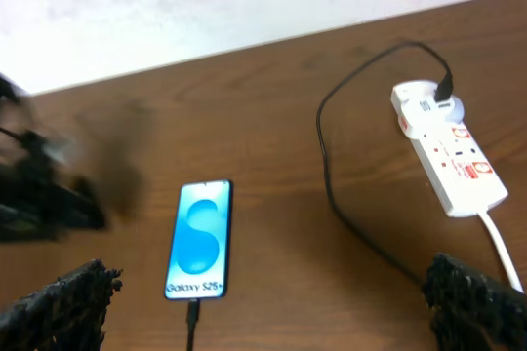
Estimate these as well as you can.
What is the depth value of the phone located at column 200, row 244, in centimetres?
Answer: 39.6
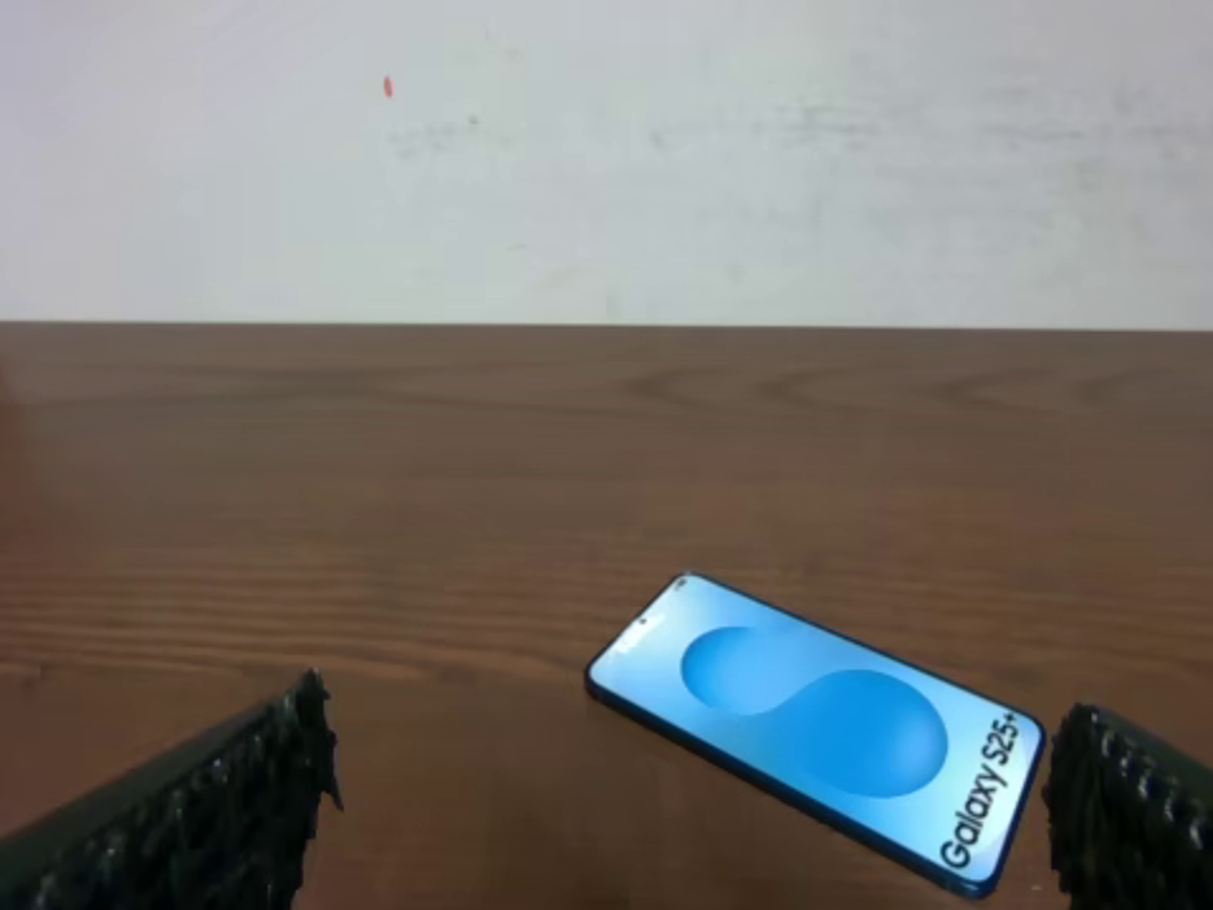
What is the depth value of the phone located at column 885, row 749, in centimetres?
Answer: 28.4
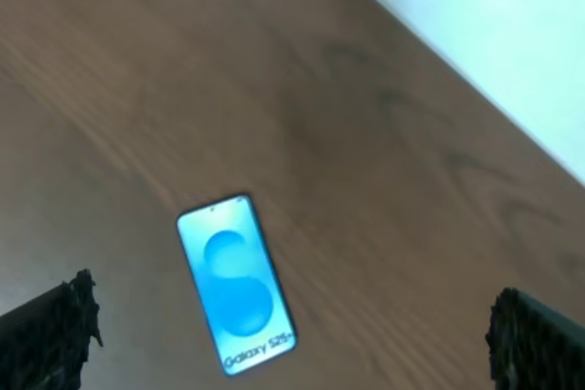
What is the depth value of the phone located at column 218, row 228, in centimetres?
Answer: 44.1
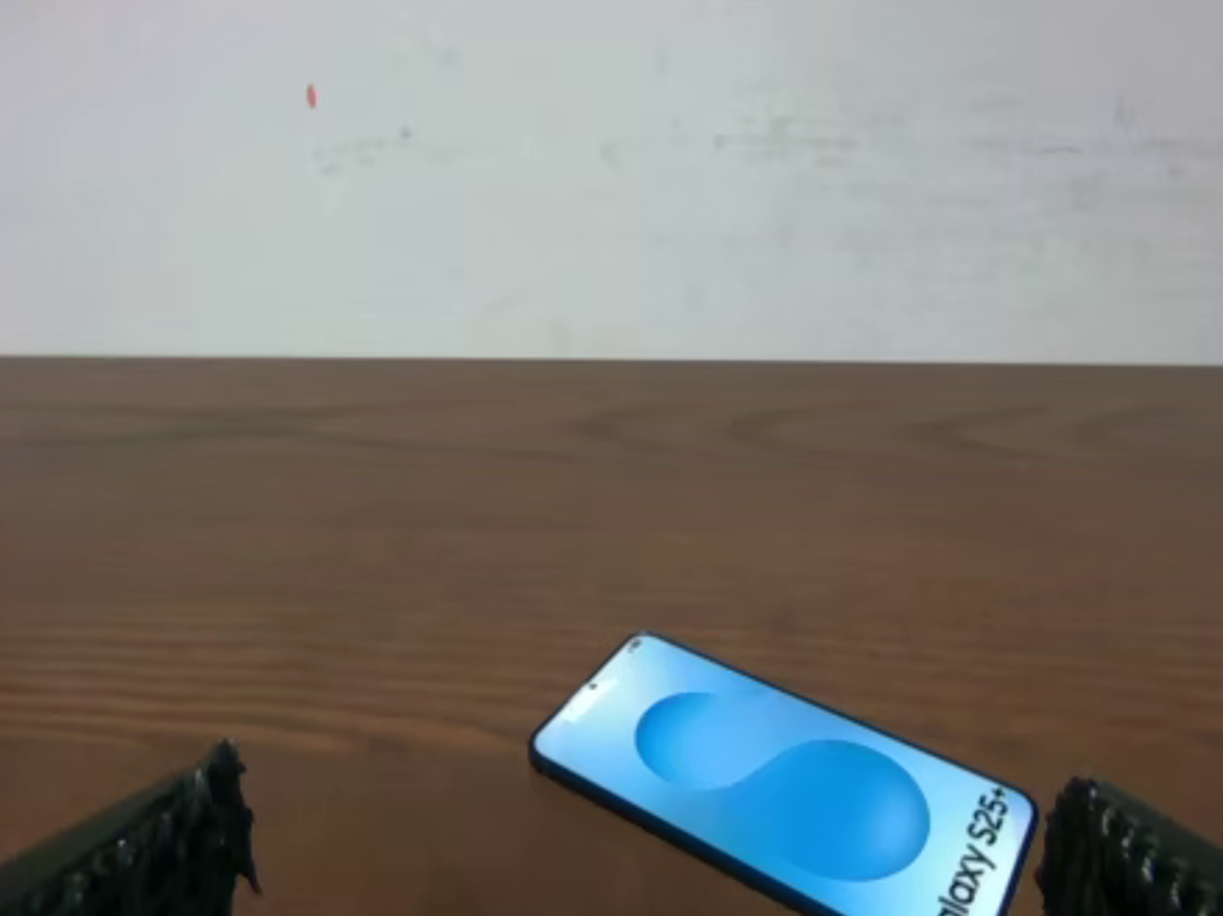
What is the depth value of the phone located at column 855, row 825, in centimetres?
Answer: 28.5
